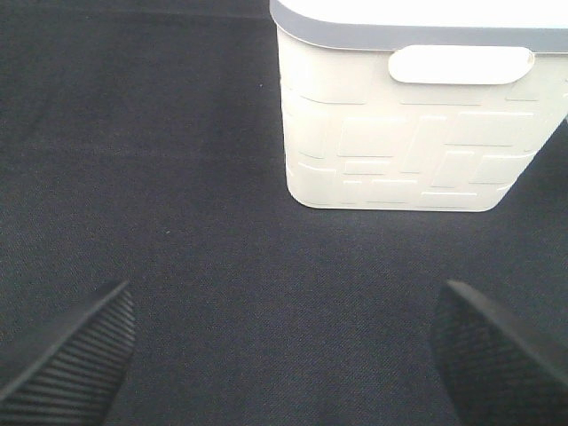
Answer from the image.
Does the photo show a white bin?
yes
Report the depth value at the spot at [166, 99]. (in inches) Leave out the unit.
19.4
